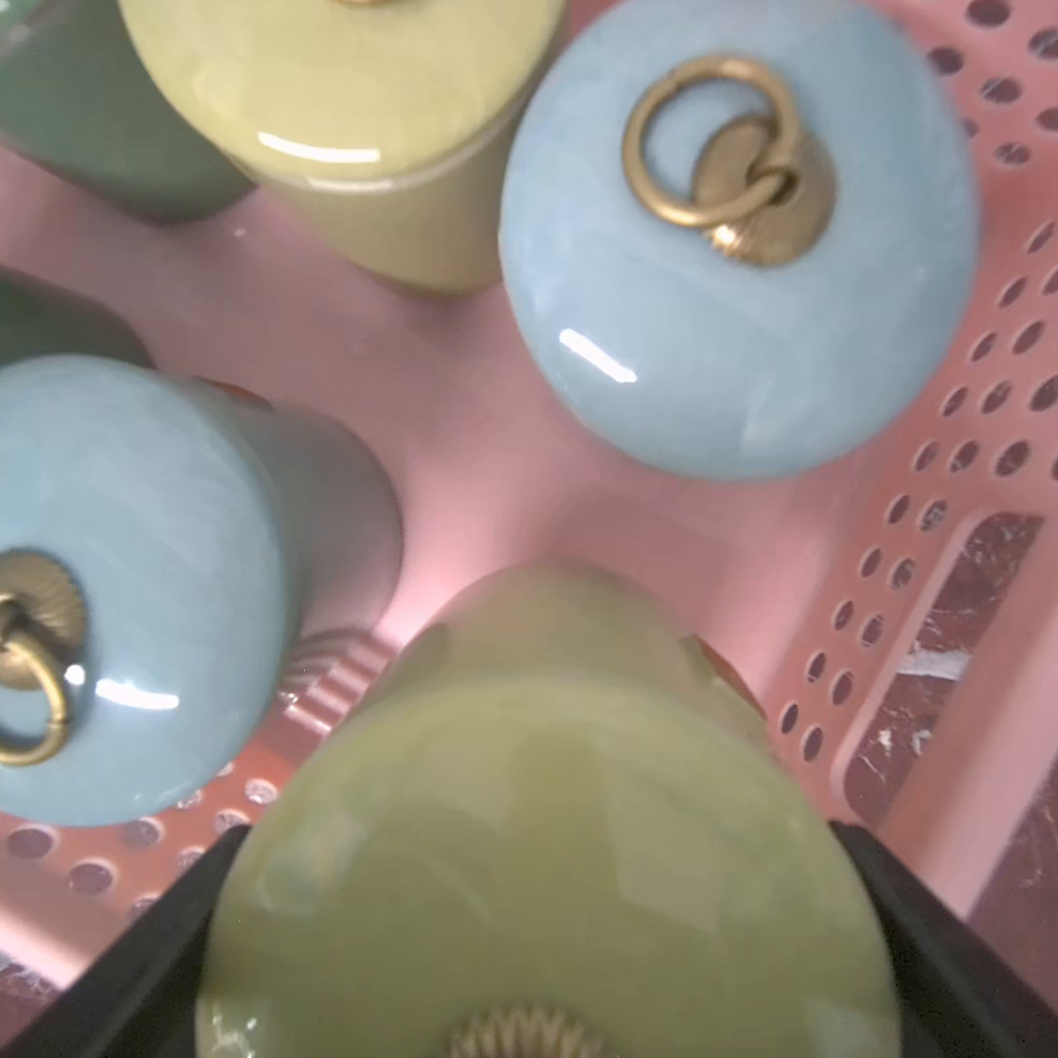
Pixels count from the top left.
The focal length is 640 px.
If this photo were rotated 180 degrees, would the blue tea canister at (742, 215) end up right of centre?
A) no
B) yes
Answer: A)
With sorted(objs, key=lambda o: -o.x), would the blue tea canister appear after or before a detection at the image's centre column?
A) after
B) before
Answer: B)
